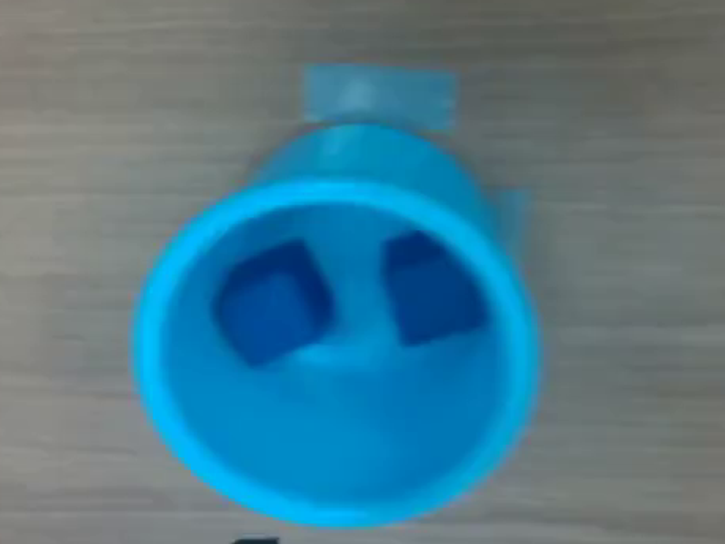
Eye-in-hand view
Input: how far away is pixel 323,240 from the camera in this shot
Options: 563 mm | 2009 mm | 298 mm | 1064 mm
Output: 298 mm
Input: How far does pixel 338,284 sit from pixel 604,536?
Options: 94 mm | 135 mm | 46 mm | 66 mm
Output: 135 mm
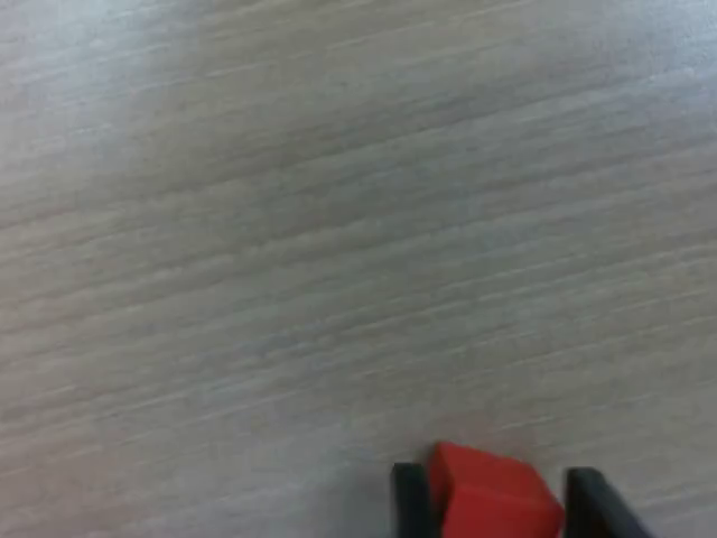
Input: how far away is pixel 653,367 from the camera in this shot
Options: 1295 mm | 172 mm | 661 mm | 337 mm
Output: 172 mm
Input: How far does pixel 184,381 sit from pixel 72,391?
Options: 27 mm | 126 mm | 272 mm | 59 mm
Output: 27 mm
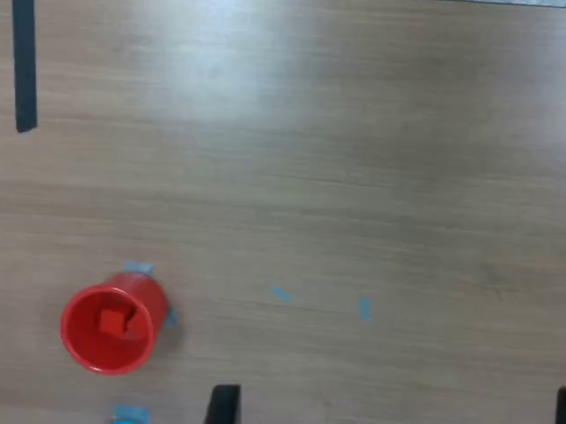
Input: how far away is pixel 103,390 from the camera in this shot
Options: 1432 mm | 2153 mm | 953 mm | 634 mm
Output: 634 mm
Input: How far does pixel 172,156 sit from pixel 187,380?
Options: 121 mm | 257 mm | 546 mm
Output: 257 mm
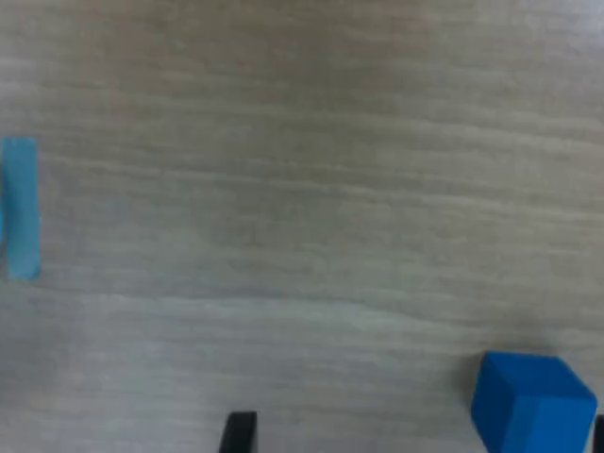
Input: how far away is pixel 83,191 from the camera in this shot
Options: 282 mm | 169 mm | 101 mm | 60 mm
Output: 169 mm
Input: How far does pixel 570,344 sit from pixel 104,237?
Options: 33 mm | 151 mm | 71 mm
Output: 151 mm
